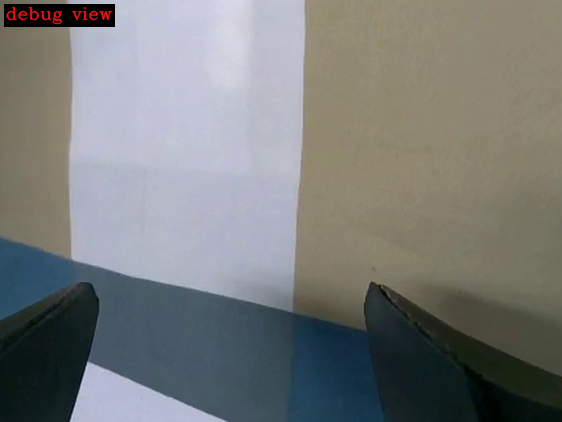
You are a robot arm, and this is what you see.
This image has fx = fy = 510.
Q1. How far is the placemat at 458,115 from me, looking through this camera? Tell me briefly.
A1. Maybe 17.8 centimetres.

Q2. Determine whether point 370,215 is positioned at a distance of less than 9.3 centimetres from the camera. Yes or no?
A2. no

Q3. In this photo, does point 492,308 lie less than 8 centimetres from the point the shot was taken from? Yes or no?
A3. no

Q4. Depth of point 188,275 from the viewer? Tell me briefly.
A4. Approximately 25.0 centimetres.

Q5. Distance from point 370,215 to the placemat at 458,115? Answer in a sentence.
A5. It comes to 4.7 centimetres.

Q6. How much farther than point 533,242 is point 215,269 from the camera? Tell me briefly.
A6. About 7.0 centimetres further away.

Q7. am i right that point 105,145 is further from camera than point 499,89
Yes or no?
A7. yes

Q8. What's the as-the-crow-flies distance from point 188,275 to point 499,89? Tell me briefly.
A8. Somewhere around 15.8 centimetres.

